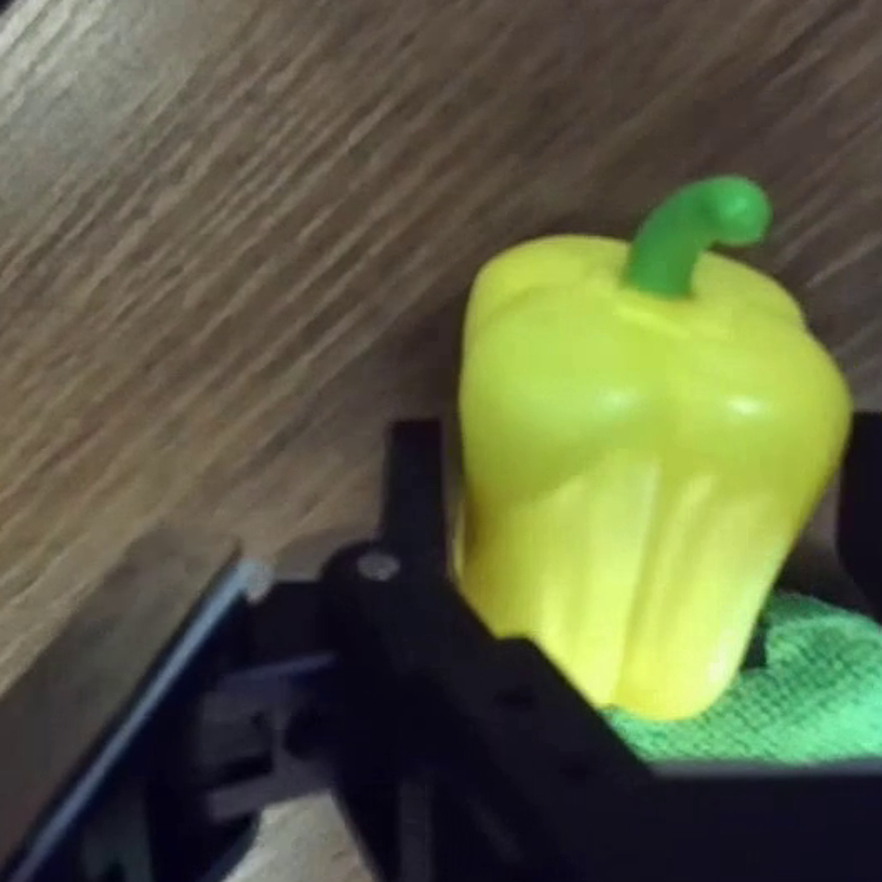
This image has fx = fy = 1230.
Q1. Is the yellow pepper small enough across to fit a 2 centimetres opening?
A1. No

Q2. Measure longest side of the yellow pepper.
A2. ~6.7 centimetres

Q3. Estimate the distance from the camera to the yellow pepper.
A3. ~14.7 centimetres

